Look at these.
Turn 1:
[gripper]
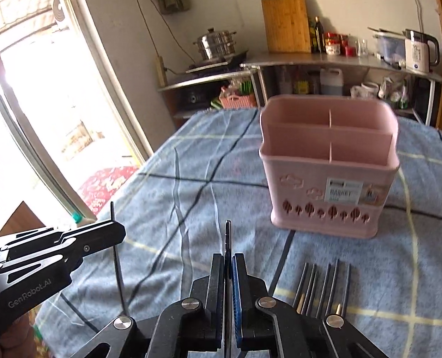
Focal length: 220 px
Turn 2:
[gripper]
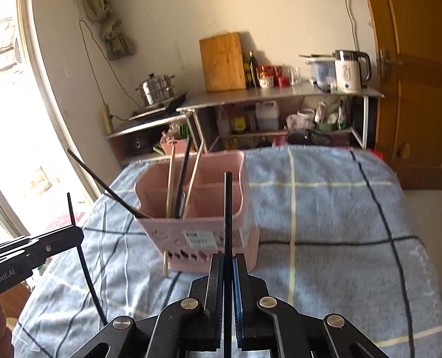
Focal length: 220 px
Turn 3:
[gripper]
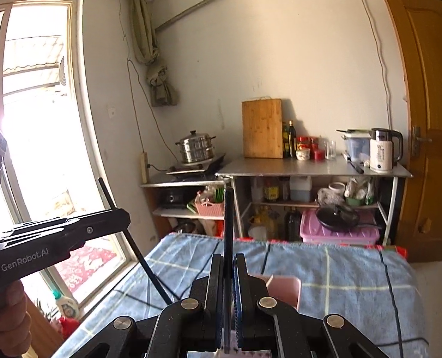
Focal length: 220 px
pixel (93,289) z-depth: 124 cm
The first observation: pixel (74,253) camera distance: 12 cm
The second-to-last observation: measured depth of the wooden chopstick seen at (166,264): 31 cm
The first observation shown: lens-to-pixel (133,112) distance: 135 cm
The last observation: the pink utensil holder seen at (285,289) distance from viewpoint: 30 cm
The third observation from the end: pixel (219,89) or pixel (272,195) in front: Pixel (272,195)
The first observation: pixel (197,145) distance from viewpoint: 51 cm
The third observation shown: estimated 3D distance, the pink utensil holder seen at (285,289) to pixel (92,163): 147 cm
